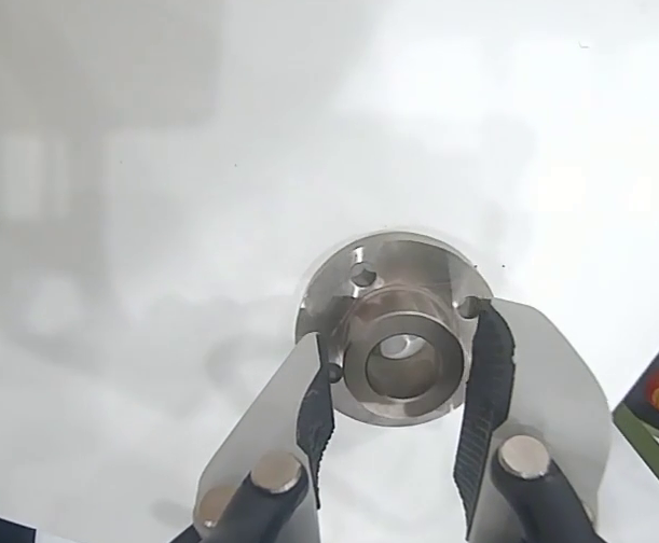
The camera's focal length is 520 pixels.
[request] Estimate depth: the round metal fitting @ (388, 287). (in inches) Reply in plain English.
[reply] 4.9 in or so.
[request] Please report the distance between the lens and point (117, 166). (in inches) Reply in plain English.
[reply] Close to 5.4 in.
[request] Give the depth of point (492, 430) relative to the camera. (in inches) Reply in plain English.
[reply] I'd say 3.3 in.
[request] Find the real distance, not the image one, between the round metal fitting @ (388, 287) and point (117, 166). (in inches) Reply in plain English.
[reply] About 2.8 in apart.
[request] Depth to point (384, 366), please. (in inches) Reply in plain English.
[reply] About 4.5 in from the camera.
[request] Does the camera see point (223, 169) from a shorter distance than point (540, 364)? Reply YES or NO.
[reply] NO
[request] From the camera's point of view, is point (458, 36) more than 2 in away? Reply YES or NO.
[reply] YES
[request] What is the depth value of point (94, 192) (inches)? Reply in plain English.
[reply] I'd estimate 5.5 in.
